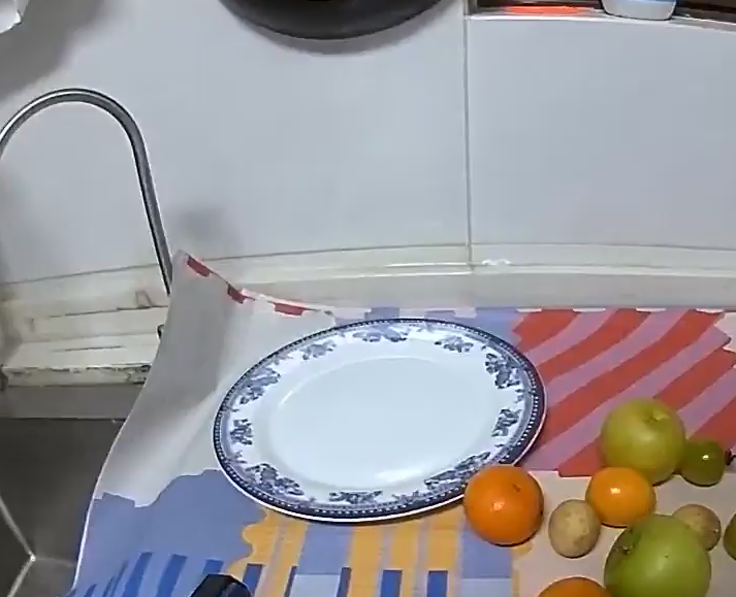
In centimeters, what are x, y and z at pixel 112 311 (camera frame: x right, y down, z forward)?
(-25.6, 0.5, 59.7)

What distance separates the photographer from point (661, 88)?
42.6 centimetres

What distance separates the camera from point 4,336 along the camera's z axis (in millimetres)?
632

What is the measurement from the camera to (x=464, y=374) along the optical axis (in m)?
0.446

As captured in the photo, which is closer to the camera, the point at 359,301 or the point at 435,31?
the point at 435,31

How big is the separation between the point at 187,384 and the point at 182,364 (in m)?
0.016

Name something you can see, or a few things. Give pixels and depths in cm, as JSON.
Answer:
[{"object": "blue-rimmed plate", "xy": [277, 483], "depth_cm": 36.0}]

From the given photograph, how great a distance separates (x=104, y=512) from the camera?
1.317 feet

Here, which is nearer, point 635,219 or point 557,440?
point 557,440

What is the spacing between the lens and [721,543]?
10.90 inches

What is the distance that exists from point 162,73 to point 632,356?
1.464ft

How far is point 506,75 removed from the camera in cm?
45.0

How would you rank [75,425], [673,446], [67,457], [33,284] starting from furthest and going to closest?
[33,284] > [75,425] > [67,457] > [673,446]

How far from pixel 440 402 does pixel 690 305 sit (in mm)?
235

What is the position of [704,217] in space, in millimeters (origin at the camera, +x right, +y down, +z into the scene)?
(268, -75, 463)

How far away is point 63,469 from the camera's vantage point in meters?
0.459

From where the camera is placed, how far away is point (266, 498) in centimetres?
34.5

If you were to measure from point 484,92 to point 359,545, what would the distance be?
1.089ft
